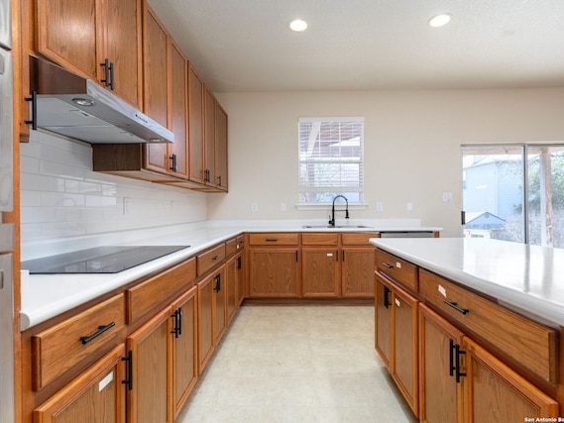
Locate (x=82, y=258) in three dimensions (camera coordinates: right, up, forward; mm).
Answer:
(-933, -219, 1440)

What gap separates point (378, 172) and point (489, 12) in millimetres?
1944

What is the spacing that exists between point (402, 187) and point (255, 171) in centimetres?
195

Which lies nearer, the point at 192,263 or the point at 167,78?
the point at 192,263

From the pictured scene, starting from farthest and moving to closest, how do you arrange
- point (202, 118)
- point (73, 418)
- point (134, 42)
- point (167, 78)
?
point (202, 118) → point (167, 78) → point (134, 42) → point (73, 418)

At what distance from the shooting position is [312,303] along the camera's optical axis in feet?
11.1

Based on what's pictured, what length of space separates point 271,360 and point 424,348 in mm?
1217

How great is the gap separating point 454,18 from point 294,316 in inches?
118

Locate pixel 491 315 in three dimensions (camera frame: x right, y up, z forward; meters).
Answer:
(0.60, -0.30, 0.83)

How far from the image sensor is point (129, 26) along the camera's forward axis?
1667mm

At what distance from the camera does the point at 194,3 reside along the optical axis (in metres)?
2.25

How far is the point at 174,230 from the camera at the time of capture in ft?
9.73

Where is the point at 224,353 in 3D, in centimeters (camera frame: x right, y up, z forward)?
(-43, -107, 228)

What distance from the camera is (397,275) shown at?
1586mm

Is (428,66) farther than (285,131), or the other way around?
(285,131)

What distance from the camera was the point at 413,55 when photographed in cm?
297

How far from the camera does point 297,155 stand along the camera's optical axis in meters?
3.92

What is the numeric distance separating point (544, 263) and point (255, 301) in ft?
9.25

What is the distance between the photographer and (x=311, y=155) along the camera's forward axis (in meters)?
3.93

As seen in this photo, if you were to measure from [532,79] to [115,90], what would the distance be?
4439mm

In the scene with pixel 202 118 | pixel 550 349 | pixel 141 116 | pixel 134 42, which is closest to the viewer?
pixel 550 349

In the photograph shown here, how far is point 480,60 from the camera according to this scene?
3049mm

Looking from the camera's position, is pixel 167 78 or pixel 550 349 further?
pixel 167 78
